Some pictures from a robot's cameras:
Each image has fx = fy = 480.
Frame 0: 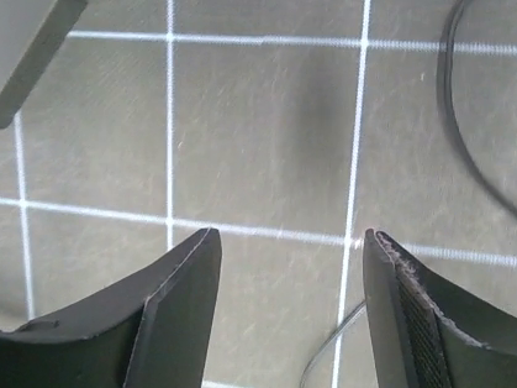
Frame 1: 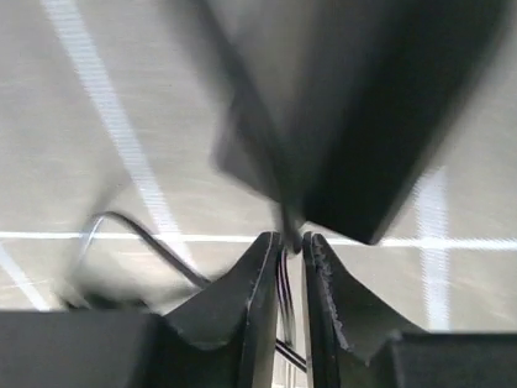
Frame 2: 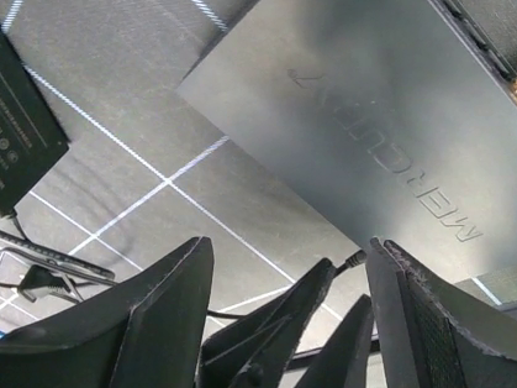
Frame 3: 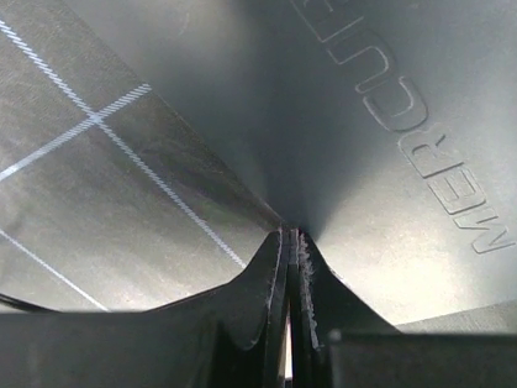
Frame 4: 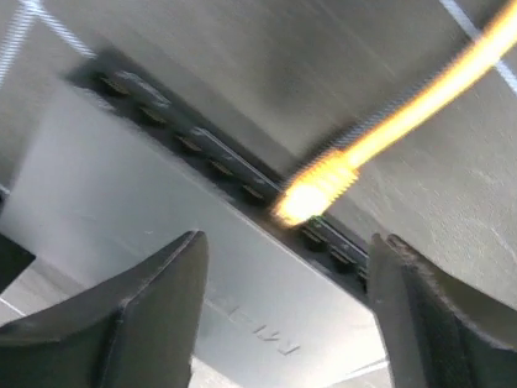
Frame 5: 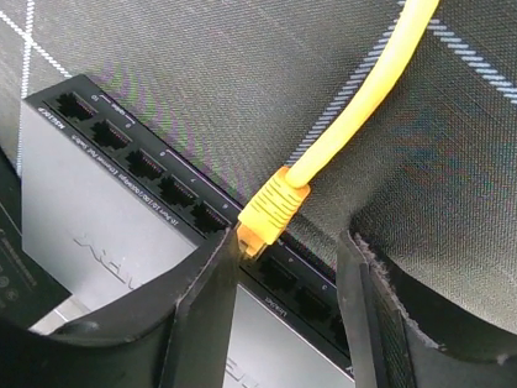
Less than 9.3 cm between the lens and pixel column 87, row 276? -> No
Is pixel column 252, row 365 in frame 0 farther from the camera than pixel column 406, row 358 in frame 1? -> Yes
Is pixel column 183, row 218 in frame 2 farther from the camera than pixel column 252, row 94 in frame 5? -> Yes
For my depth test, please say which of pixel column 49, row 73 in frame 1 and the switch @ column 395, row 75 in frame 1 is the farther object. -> pixel column 49, row 73 in frame 1
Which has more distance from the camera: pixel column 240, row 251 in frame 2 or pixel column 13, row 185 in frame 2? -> pixel column 240, row 251 in frame 2
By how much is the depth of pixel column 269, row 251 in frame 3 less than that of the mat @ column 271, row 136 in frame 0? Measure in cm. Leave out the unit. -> 15.0
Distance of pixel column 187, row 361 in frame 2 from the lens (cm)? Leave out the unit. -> 11.9
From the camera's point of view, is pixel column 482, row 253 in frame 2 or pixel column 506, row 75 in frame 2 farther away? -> pixel column 482, row 253 in frame 2
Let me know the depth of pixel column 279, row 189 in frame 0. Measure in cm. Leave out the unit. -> 27.7
